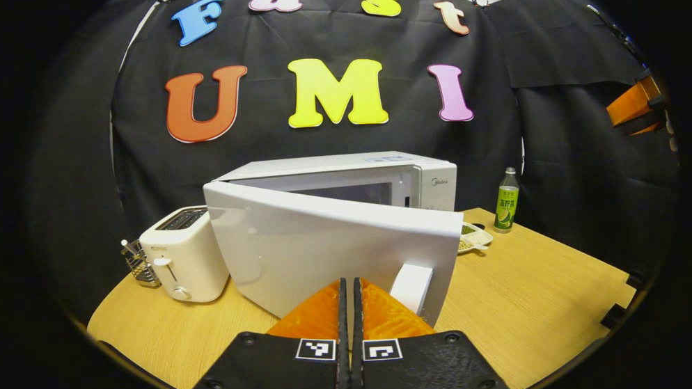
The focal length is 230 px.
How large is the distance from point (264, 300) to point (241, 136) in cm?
57.4

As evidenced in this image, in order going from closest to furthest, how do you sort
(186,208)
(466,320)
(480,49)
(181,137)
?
1. (466,320)
2. (186,208)
3. (181,137)
4. (480,49)

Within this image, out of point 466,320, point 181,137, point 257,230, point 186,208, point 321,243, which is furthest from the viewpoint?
point 181,137

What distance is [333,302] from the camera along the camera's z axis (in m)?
0.114

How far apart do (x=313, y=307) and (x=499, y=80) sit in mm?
1160

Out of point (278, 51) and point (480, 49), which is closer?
point (278, 51)

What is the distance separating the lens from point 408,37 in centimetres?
69.2

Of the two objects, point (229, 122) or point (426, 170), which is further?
point (229, 122)

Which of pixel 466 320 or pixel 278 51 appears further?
pixel 278 51

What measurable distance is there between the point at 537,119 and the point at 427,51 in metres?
0.603

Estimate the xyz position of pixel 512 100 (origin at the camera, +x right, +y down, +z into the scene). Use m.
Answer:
(0.786, -0.498, 0.743)

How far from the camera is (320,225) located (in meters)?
0.164

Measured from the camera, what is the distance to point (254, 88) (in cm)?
62.1

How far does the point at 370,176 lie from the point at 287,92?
20.91 inches

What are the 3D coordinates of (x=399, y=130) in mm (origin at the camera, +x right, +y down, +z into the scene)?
(194, -263, 758)

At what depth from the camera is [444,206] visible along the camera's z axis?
35.2 cm

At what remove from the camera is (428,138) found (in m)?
0.775

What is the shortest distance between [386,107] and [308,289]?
73.1 centimetres

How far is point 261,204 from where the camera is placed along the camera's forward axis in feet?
0.633

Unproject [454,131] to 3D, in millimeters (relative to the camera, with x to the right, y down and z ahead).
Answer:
(430, -281, 779)

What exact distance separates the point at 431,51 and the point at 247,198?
97.7 centimetres

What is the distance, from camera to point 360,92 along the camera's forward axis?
71.1cm

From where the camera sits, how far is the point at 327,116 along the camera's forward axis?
0.703 meters
